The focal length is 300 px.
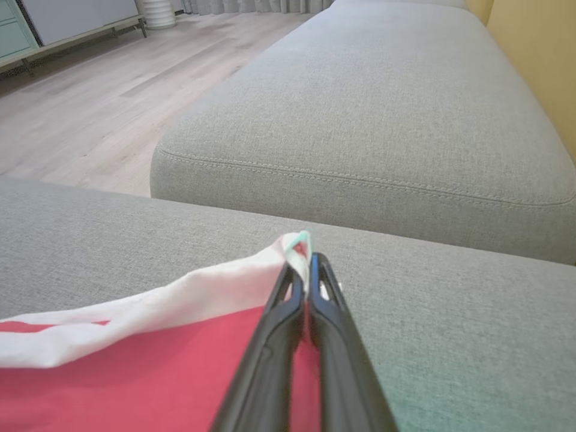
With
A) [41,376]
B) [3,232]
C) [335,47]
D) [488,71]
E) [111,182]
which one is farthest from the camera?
[111,182]

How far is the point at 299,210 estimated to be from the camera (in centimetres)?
34.5

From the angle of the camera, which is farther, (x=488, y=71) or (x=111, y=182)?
(x=111, y=182)

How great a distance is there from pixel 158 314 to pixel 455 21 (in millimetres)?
981

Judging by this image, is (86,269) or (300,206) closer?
(86,269)

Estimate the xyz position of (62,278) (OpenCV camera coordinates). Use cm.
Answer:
(-14.0, 3.9, 18.4)

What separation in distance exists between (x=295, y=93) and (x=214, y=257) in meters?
0.319

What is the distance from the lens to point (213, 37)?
7.837ft

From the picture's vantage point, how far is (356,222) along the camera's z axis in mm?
328

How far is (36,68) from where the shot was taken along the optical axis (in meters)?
2.119

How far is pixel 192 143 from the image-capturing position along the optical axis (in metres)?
0.395

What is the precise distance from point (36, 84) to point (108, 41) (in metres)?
0.948

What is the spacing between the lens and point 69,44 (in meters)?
2.420

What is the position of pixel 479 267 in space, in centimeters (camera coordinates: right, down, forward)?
(12.7, 3.4, 18.6)

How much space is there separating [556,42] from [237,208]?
61.2 cm

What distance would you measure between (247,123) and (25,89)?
6.910ft

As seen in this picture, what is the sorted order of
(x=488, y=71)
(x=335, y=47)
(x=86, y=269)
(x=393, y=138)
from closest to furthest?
(x=86, y=269)
(x=393, y=138)
(x=488, y=71)
(x=335, y=47)

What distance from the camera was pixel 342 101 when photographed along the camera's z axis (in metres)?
0.401

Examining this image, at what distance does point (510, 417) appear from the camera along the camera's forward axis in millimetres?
110

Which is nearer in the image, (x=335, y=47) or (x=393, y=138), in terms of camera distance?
(x=393, y=138)

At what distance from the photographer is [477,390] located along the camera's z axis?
0.120m

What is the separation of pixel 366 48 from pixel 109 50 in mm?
2472

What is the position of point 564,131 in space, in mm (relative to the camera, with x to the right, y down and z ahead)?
(400, -123, 406)
